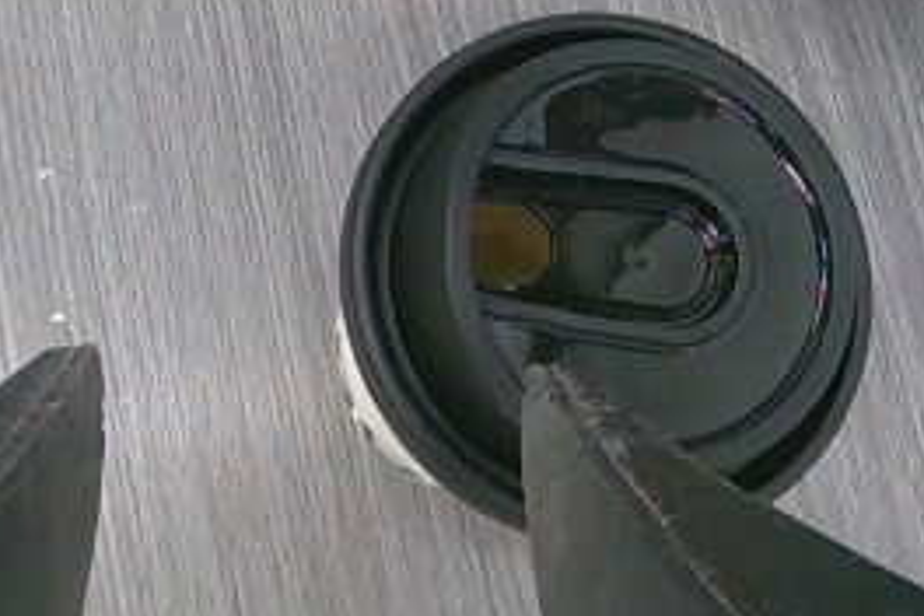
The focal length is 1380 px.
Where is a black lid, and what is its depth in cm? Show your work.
Pixel: (600, 201)
Endpoints: (345, 292), (860, 234)
Span in pixels = sqrt((860 - 345)^2 + (292 - 234)^2) = 518 px
Real span ≈ 8.3 cm
Distance from the camera = focal length * real span / span in pixels = 1380 * 8.3 / 518 = 22.1 cm
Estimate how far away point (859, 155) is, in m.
0.357
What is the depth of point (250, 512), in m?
0.315
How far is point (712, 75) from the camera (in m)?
0.222
